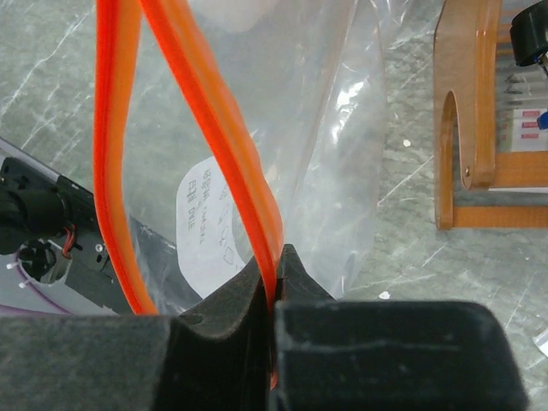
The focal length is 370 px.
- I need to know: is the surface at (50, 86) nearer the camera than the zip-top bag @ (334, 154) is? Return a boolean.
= False
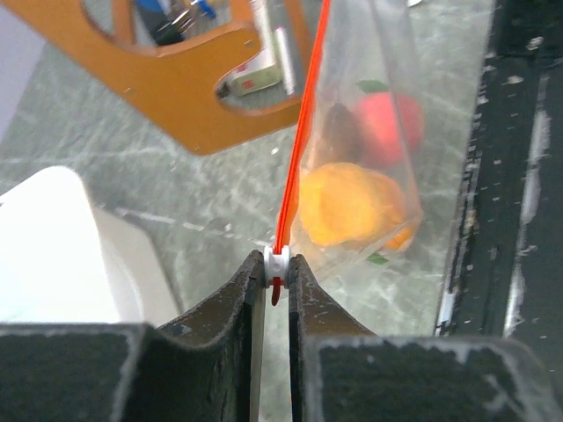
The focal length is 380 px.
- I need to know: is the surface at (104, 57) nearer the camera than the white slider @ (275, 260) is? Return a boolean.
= False
